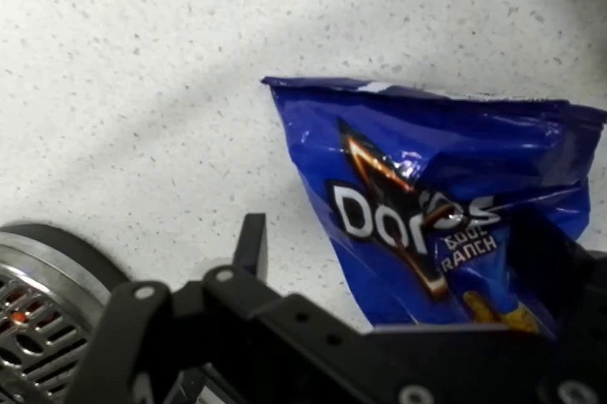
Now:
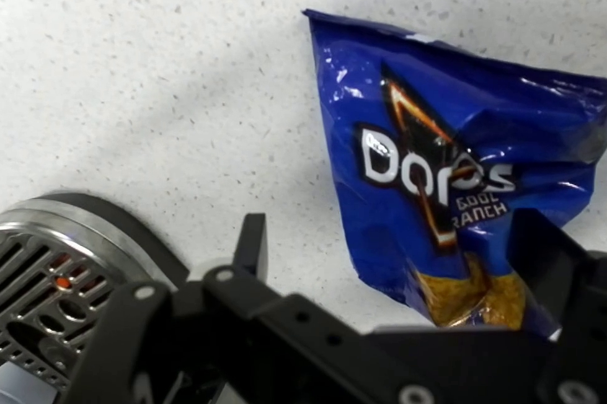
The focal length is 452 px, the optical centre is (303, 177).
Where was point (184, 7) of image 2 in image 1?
[142, 49]
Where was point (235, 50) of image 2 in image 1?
[194, 93]
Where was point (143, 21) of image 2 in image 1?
[102, 61]
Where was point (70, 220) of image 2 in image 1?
[27, 255]
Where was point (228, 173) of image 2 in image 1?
[189, 210]
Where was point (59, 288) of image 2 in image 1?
[15, 322]
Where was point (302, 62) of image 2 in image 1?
[260, 107]
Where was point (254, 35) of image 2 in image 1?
[212, 78]
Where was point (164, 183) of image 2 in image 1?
[126, 217]
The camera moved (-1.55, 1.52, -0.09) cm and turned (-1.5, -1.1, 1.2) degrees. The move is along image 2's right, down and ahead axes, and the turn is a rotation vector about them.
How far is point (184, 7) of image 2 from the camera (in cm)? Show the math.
Same point in image 1: (142, 49)
Lens distortion: small
With the camera's turn undone = (142, 49) rotated by (1.5, 1.1, -1.2) degrees = (148, 40)
Shift in x = 148 - 184 = -36 px
Pixels from centre = 148 - 303 = -155 px
Depth = (focal length × move right - pixels from centre × move ahead) / shift = (452 × (-1.55) - (-155) × (-0.09)) / (-36) = (-700.6 - 13.95) / (-36) = -714.55 / (-36) = 19.8 cm
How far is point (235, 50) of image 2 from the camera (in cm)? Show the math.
Same point in image 1: (194, 93)
Lens distortion: small
With the camera's turn undone = (194, 93) rotated by (1.5, 1.1, -1.2) degrees = (201, 83)
Shift in x = 201 - 235 = -34 px
Pixels from centre = 201 - 303 = -102 px
Depth = (focal length × move right - pixels from centre × move ahead) / shift = (452 × (-1.55) - (-102) × (-0.09)) / (-34) = (-700.6 - 9.18) / (-34) = -709.78 / (-34) = 20.9 cm
